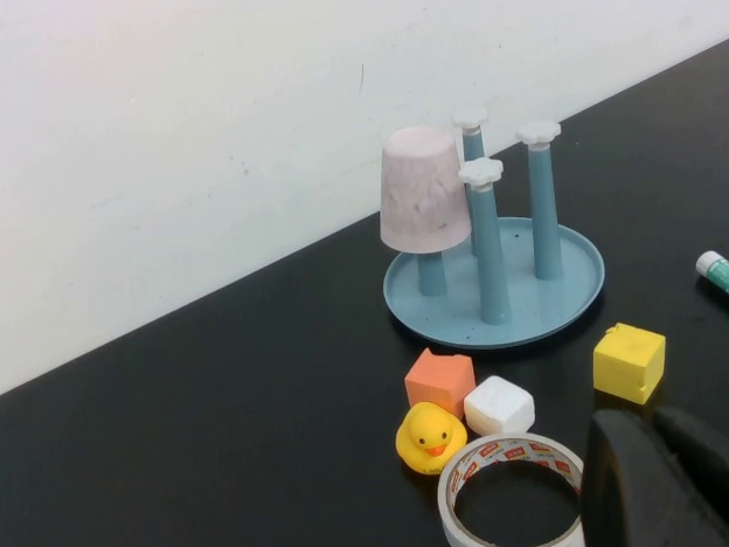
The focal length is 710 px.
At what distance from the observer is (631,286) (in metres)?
0.60

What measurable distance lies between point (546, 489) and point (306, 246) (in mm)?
392

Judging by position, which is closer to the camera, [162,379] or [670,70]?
[162,379]

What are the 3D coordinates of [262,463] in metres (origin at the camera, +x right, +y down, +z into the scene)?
(-0.071, 0.133, 0.497)

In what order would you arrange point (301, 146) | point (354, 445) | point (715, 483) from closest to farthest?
point (715, 483) → point (354, 445) → point (301, 146)

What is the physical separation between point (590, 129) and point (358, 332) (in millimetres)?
462

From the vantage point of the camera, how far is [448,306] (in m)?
0.62

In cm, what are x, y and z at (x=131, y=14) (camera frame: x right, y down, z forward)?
(-18.5, -20.6, 57.3)

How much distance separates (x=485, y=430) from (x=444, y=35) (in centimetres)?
46.3

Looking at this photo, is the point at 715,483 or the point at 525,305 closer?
the point at 715,483

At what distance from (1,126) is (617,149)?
0.64 m

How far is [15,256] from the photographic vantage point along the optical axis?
0.58 m

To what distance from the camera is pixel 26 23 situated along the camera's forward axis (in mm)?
530

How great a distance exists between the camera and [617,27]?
0.93 meters

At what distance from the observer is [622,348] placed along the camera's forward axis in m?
0.49

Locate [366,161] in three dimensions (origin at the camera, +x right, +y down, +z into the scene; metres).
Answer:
(0.002, -0.120, 0.764)

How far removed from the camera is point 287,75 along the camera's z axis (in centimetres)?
67.2

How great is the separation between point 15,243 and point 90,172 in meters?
0.08

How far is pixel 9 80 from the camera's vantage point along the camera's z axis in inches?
21.07

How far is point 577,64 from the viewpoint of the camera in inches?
35.93

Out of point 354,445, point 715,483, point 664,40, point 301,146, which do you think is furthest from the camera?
point 664,40

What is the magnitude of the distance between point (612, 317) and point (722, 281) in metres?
0.09
